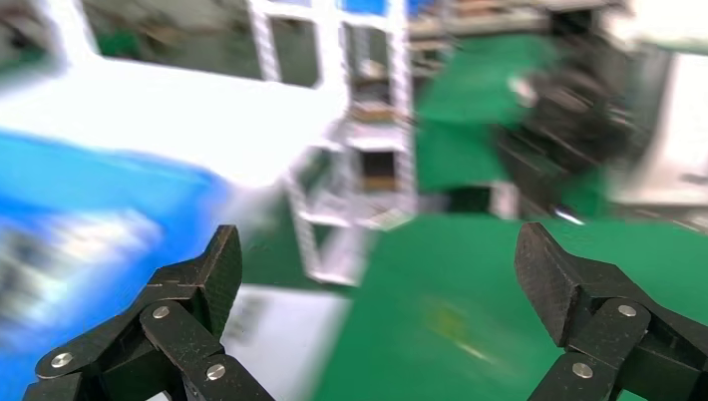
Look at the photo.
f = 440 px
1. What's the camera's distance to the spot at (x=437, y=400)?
Depth: 50.6 cm.
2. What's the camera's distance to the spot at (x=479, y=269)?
Depth: 69.2 cm.
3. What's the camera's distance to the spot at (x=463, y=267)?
Depth: 70.1 cm.
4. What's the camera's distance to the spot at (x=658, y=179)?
Depth: 206.1 cm.
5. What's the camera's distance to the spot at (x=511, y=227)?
Depth: 78.1 cm.
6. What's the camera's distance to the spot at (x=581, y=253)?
Depth: 70.9 cm.
